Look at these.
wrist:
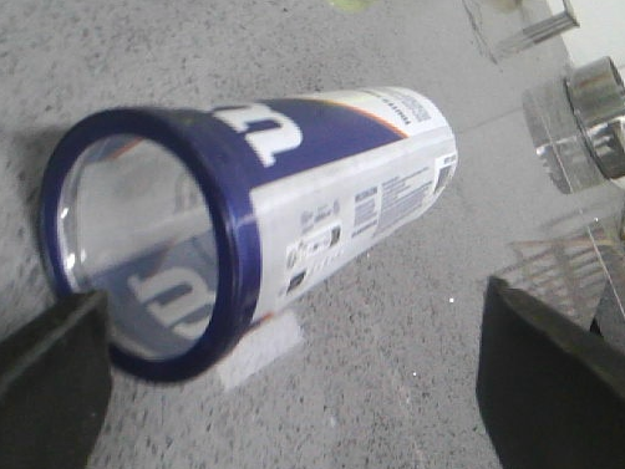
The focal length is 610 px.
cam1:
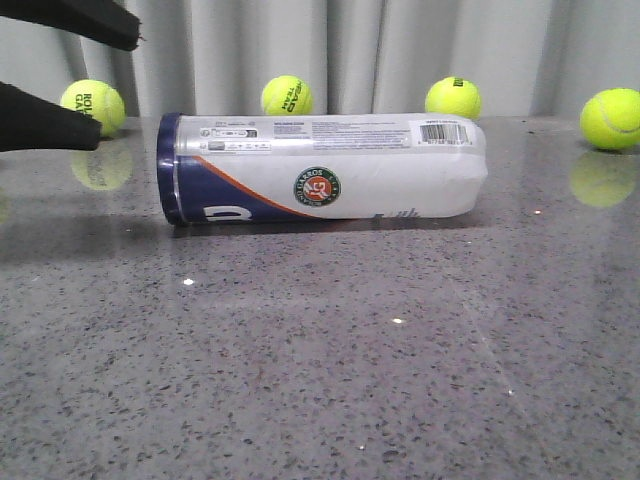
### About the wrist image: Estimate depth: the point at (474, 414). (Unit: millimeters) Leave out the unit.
411

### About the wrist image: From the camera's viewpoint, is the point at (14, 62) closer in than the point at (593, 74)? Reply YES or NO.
YES.

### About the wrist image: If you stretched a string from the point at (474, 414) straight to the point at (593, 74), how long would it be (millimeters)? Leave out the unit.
965

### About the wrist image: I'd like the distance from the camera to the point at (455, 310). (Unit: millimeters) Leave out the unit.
439

